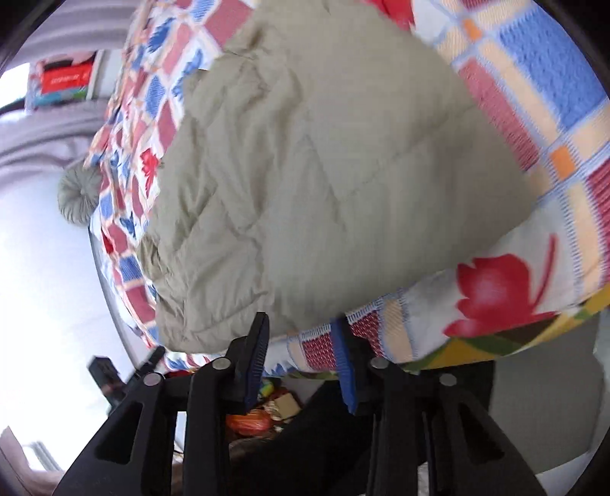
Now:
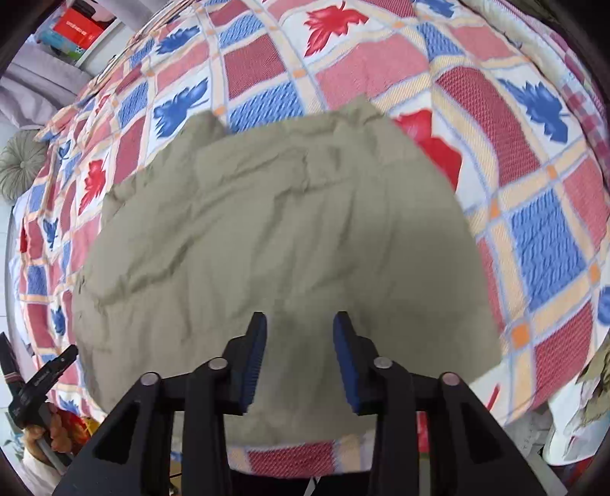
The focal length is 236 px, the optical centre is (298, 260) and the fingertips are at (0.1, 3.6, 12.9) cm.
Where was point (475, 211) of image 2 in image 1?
[446, 37]
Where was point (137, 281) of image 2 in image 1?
[190, 217]
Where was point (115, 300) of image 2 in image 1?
[180, 243]
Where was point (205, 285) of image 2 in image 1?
[231, 193]
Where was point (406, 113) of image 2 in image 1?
out of view
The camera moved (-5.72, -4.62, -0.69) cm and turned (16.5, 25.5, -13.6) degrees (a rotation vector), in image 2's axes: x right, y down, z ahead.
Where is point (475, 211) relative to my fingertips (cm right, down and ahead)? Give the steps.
Match in image 1: (446, 37)
Lens distortion: too large to triangulate
Depth by eye ≈ 15.2 cm
Right of the camera ≈ 14.7 cm
Down from the camera ≈ -4.1 cm
From the fingertips = (right, down, depth) - fingertips = (14.7, -4.1, 15.2) - (0.1, 3.6, 12.9) = (14.6, -7.7, 2.3) cm
Between the fingers? no
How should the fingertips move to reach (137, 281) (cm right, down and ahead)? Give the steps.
Match in image 1: (190, 217)
Lens distortion: too large to triangulate
Depth by eye ≈ 18.4 cm
Right of the camera ≈ -15.3 cm
Down from the camera ≈ 1.9 cm
From the fingertips = (right, down, depth) - fingertips = (-15.3, 1.9, 18.4) - (0.1, 3.6, 12.9) = (-15.4, -1.7, 5.5) cm
Between the fingers? no
